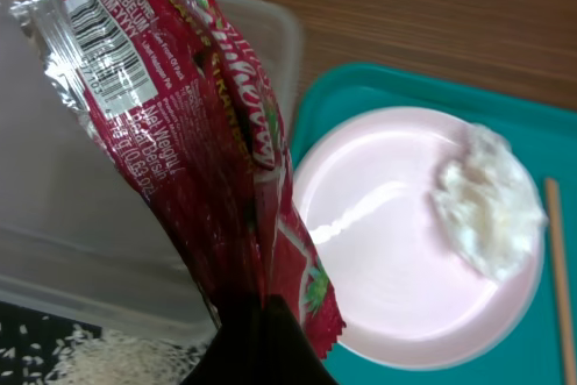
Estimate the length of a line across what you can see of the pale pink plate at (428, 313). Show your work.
Real span ~ 19.0 cm
Edges: (383, 109), (463, 361)
Span in the image = sqrt((463 - 383)**2 + (361 - 109)**2) = 264 px
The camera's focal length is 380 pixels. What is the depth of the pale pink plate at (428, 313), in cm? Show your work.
Depth = focal length * real span / span in the image = 380 * 19.0 / 264 = 27.3 cm
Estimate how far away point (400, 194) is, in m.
0.29
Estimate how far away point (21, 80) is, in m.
0.30
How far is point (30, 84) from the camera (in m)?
0.30
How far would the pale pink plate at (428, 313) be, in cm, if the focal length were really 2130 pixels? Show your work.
Depth = focal length * real span / span in the image = 2130 * 19.0 / 264 = 153.3 cm
